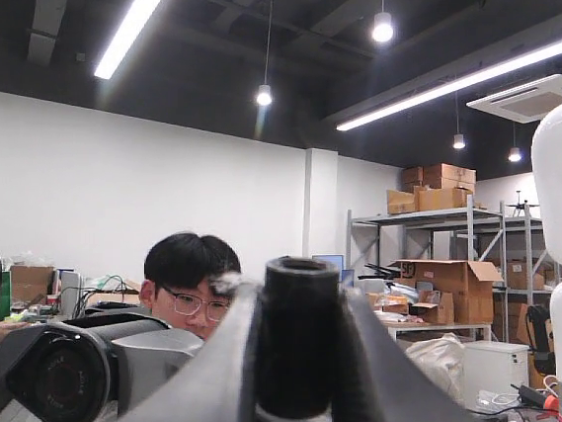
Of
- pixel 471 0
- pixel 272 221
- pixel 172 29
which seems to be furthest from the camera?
pixel 272 221

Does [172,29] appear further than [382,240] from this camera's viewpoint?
No

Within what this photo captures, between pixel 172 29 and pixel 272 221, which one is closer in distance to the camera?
pixel 172 29

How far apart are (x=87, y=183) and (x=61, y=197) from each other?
0.203 meters

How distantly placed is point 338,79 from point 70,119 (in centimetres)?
247.7

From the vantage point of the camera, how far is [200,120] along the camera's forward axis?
426.3 cm

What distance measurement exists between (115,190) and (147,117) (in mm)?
690

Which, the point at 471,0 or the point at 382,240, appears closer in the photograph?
the point at 471,0

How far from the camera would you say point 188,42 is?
4089mm

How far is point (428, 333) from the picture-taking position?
3.368 m

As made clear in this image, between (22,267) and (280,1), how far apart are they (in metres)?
2.660

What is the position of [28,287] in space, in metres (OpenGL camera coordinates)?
(-1.710, -0.512, -3.374)

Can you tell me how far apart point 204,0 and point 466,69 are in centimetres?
206.6

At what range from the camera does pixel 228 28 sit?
12.821 feet

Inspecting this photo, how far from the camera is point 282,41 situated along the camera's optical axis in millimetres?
4122

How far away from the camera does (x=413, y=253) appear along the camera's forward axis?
5120 millimetres

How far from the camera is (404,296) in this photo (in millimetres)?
3371

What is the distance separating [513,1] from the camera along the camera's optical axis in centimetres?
331.0

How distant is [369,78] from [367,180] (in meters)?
1.139

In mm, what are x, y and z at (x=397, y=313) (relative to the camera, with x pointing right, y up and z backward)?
(807, -710, -3343)

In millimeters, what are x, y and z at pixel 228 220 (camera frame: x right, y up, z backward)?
(-453, -85, -4198)

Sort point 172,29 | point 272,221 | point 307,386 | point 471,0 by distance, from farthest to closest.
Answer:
point 272,221
point 172,29
point 471,0
point 307,386

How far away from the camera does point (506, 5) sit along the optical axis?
3.351 meters
